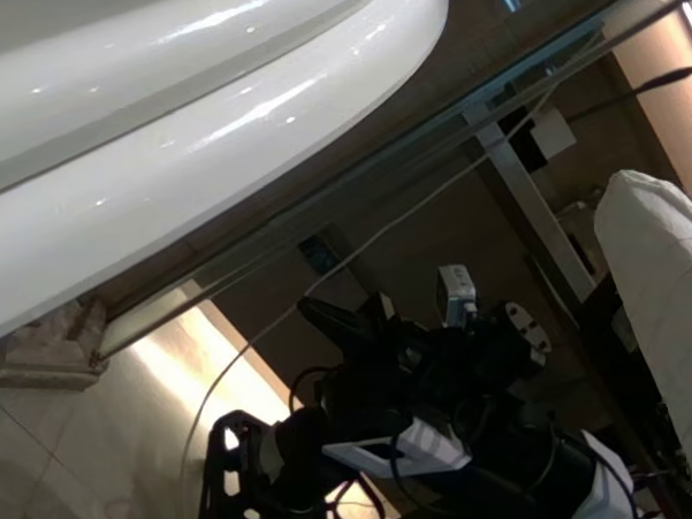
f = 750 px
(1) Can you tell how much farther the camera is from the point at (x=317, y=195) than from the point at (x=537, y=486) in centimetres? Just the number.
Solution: 64
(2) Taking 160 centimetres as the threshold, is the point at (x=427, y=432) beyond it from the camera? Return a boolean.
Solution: False
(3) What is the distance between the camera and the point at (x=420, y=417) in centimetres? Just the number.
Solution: 68
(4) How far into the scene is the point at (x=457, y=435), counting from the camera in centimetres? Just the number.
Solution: 69
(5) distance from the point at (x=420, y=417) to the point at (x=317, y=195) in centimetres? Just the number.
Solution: 72
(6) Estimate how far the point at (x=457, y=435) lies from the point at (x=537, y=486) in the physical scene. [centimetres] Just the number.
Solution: 8
